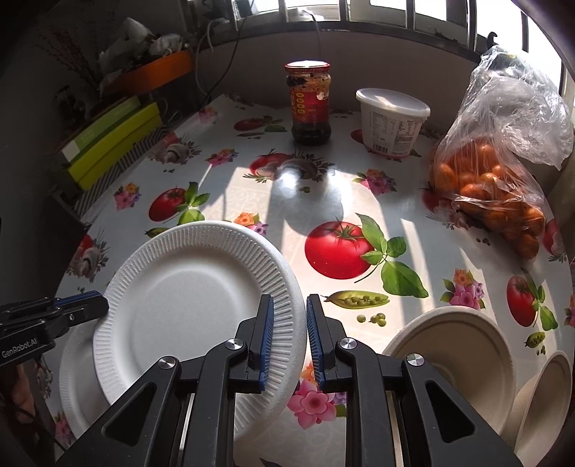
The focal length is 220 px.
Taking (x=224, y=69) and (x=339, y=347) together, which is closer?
(x=339, y=347)

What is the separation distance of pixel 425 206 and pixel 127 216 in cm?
43.5

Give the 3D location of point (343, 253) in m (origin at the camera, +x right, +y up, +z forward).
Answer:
(0.055, -0.009, 0.209)

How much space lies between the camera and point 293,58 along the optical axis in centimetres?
37.2

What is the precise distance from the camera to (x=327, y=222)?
0.233 meters

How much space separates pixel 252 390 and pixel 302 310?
61mm

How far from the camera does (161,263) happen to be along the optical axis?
0.536ft

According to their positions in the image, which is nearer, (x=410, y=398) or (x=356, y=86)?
(x=410, y=398)

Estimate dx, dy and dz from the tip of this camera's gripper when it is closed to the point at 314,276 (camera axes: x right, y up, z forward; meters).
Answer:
(0.024, 0.007, 0.069)

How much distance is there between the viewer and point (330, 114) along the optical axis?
409mm

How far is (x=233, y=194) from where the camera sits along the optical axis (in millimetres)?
277

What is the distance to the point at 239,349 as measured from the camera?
7.4cm

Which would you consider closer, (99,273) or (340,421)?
(340,421)

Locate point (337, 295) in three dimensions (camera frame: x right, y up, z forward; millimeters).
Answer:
(44, -44, 185)

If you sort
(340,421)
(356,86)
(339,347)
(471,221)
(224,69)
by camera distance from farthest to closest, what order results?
(224,69) → (356,86) → (471,221) → (340,421) → (339,347)

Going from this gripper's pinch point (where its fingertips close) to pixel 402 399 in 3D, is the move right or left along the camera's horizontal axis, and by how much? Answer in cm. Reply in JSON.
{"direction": "right", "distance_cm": 4.0}

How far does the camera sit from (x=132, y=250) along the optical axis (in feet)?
0.801

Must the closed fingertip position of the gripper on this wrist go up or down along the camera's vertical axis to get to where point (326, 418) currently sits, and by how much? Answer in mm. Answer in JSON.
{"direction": "down", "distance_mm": 94}

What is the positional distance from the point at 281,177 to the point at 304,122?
0.105 metres

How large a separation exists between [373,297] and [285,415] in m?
0.123

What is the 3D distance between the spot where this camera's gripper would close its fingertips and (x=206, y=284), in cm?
6.3

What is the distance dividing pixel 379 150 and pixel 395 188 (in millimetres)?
86

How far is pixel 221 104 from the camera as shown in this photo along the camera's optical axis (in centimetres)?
43.7

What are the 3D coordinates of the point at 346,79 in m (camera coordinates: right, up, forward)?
(0.130, 0.360, 0.374)

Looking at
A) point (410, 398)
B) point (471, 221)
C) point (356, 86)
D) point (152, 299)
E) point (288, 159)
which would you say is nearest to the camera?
point (410, 398)

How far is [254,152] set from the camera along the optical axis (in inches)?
13.19

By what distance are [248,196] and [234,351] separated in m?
0.222
